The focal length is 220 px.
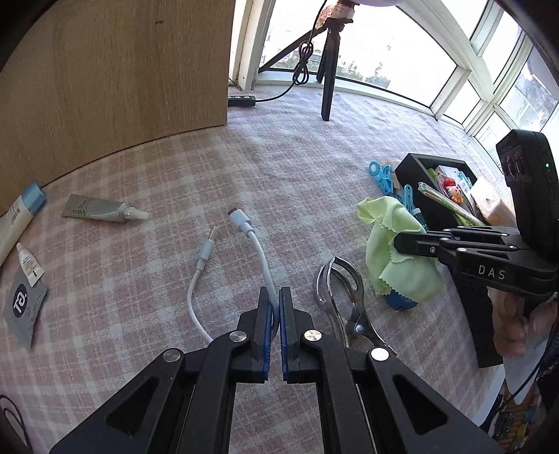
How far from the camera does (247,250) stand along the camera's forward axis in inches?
6.87

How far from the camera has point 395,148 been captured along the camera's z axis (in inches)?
13.20

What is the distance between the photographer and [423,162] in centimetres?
26.8

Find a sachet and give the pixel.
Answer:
(23, 307)

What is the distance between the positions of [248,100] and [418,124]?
544mm

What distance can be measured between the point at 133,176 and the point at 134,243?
8.1 centimetres

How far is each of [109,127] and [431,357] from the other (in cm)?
44.1

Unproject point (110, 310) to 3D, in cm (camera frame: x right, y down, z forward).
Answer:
(-12.9, 5.8, 12.3)

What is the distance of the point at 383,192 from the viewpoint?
0.833 feet

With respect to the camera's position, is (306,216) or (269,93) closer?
(306,216)

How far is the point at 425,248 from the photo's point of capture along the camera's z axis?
0.460 ft

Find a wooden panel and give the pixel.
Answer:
(115, 70)

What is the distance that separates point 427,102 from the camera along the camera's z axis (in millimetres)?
611

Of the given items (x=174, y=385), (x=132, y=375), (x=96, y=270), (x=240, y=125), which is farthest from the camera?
(x=240, y=125)

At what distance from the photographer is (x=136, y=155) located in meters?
0.20

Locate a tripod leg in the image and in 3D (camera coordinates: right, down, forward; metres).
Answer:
(328, 80), at (0.083, -0.246, 0.266)

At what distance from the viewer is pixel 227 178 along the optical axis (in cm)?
20.5

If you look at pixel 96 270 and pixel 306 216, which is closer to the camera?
pixel 96 270

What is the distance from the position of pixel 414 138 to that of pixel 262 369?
55.3 centimetres

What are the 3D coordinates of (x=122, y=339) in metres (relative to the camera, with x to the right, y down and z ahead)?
(-0.115, 0.077, 0.116)

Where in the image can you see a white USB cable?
(244, 227)
